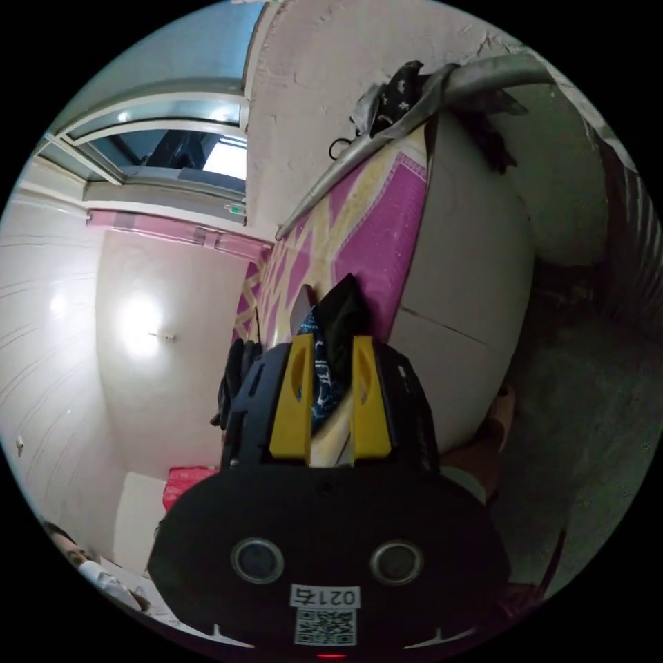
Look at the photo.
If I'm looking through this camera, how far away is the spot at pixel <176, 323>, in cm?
183.6 centimetres
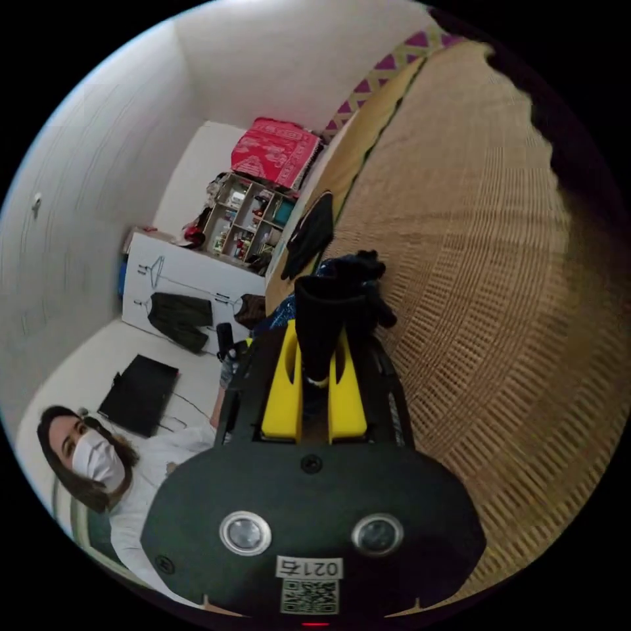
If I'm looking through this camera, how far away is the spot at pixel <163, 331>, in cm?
211.1 centimetres
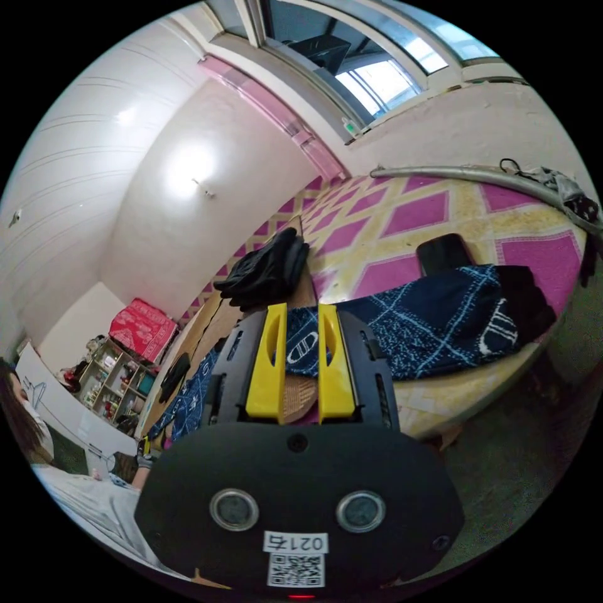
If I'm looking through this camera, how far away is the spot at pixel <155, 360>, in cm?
214.5 centimetres
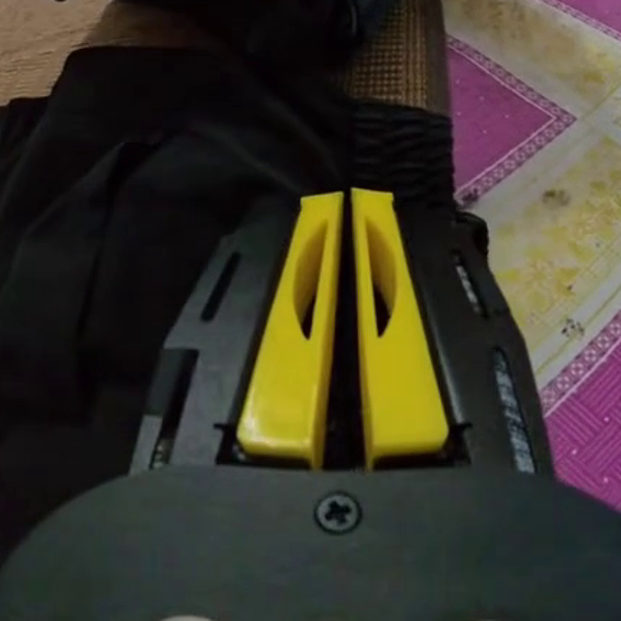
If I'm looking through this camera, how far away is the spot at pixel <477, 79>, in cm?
23.0 centimetres
